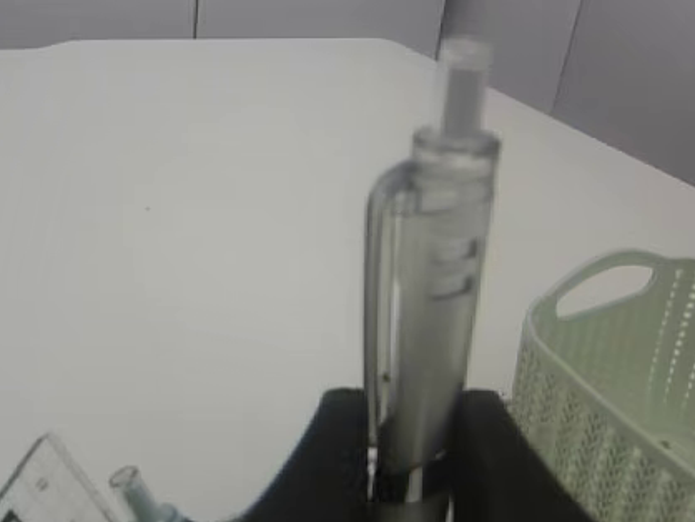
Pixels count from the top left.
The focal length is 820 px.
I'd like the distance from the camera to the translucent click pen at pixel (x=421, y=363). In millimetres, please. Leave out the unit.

103

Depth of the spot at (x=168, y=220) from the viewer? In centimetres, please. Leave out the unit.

52.0

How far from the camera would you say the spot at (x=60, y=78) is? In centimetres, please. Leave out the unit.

70.5

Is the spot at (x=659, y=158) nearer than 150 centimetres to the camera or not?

Yes.

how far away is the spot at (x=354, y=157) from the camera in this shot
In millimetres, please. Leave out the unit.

656

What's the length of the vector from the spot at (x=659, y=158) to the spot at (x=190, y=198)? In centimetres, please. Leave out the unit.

61.8

